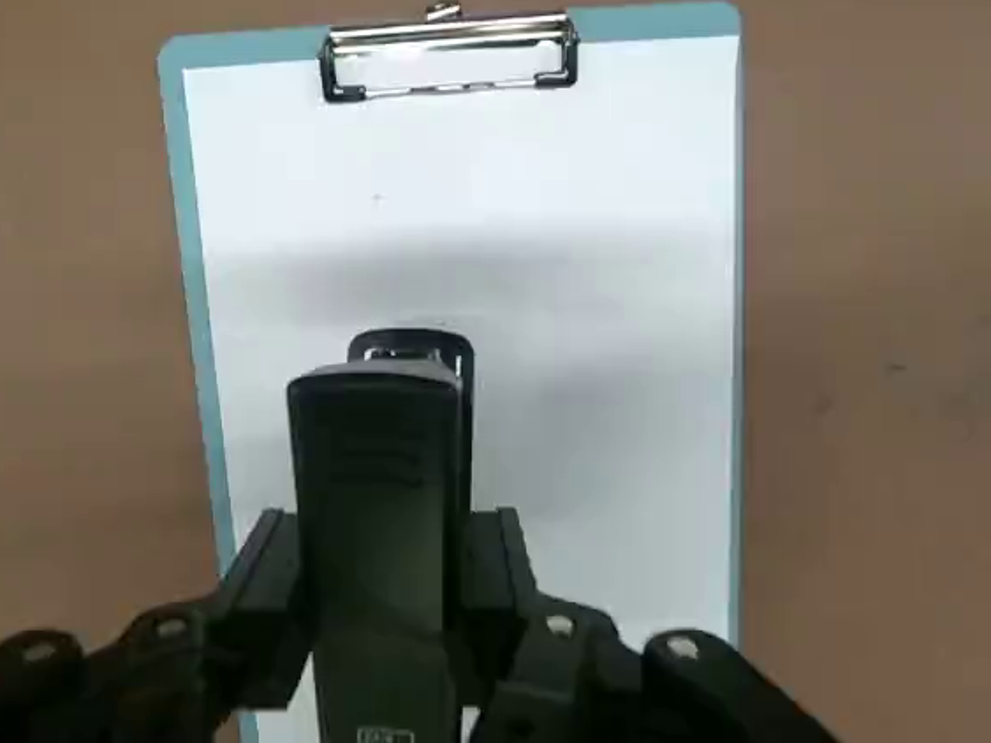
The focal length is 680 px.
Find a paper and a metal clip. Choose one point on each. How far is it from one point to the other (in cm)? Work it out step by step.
Paper: at (571, 252), depth ≈ 26.8 cm
Metal clip: at (449, 53), depth ≈ 25.5 cm
Offset in the image plane ≈ 8.8 cm
Depth offset = 26.8 − 25.5 = 1.3 cm
Total distance = √(offset in the image plane² + depth offset²) = √(8.8² + 1.3²) = 8.9 cm
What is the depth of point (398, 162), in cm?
26.2
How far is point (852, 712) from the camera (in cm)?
30.3
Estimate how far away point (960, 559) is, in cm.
29.3
